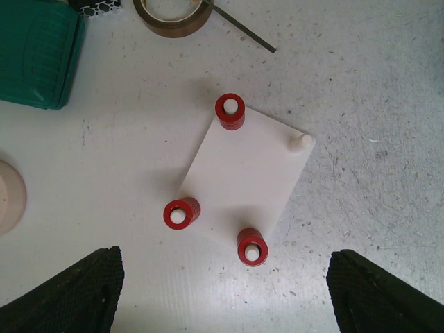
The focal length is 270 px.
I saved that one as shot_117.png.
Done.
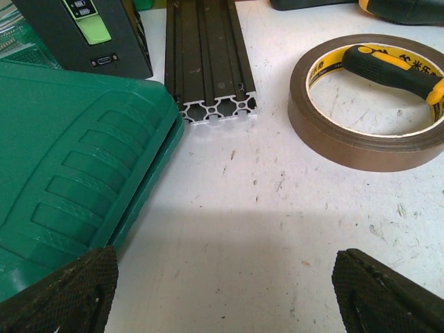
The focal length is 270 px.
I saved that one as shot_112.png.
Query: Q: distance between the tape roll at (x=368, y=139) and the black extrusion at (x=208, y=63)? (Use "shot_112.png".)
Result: Best guess: 0.118 m.
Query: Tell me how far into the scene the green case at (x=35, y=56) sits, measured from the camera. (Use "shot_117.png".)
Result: About 0.302 m from the camera.
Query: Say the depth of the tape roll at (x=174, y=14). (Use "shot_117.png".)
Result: I'd say 0.344 m.
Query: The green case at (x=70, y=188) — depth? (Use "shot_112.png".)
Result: Its depth is about 0.114 m.
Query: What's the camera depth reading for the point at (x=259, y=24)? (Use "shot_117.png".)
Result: Close to 0.337 m.
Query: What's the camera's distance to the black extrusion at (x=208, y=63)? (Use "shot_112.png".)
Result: Around 0.192 m.
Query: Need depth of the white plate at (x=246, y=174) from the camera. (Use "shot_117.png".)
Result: The camera is 0.320 m from the white plate at (x=246, y=174).
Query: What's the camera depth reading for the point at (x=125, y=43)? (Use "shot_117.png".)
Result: About 0.347 m.
